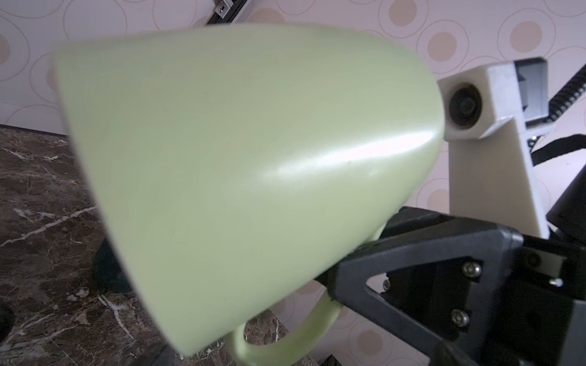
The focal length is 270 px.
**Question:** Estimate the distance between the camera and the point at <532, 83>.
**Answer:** About 13.2 centimeters.

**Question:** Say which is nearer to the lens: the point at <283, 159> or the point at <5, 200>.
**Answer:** The point at <283, 159>.

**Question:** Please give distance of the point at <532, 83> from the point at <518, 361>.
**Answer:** About 12.0 centimeters.

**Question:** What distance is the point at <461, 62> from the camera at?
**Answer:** About 58.0 centimeters.

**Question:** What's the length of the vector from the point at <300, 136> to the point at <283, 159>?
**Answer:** About 0.7 centimeters.

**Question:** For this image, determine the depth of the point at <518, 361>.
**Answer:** About 10.3 centimeters.

